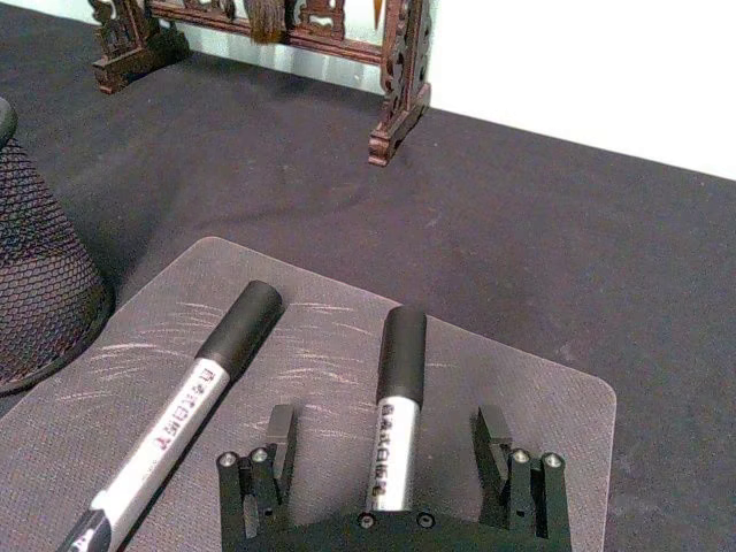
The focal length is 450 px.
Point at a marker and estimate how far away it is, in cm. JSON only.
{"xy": [100, 529], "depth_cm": 14.3}
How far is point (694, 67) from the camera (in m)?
0.287
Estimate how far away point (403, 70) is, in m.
0.299
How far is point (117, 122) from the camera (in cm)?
35.2
